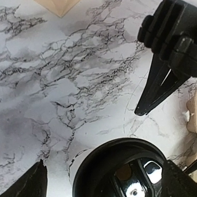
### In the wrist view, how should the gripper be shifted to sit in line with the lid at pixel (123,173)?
Approximately 14 mm to the right and 26 mm down.

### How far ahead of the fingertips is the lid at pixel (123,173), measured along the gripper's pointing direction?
Still 17 mm.

